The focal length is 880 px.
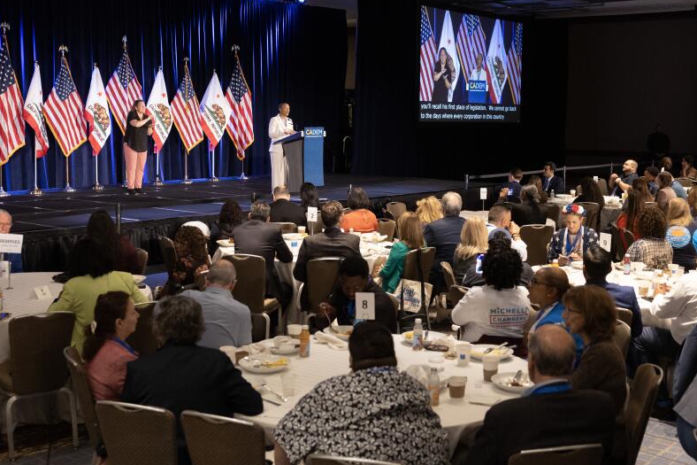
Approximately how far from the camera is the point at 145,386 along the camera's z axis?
369 centimetres

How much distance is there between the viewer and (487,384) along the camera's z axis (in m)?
4.23

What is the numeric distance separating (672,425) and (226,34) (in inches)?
520

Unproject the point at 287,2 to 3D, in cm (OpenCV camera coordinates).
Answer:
(-127, -473, 1816)

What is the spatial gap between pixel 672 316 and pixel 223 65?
42.3 ft

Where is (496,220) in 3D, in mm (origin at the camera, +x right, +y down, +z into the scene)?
(1304, -101, 7770)

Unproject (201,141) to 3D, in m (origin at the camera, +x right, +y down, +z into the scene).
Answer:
(-2.78, -1.72, 16.70)

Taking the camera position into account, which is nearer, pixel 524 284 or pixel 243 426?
pixel 243 426

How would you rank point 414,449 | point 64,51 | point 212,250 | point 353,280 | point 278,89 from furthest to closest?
point 278,89
point 64,51
point 212,250
point 353,280
point 414,449

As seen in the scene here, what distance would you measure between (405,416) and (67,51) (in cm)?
1275

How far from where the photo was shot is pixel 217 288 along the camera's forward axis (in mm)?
4957

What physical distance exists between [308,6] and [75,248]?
47.3 feet

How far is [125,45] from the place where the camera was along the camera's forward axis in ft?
50.2

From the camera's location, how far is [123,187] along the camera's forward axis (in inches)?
579

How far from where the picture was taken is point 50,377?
520cm

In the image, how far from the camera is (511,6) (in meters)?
20.8

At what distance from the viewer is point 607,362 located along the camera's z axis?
3.84 m

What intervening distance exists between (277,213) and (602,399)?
19.8 ft

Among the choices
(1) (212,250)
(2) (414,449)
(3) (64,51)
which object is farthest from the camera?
(3) (64,51)

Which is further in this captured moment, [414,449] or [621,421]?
[621,421]

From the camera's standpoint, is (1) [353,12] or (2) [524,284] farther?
(1) [353,12]

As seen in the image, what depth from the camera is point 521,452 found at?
3184 millimetres

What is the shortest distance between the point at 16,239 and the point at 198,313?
3041 millimetres
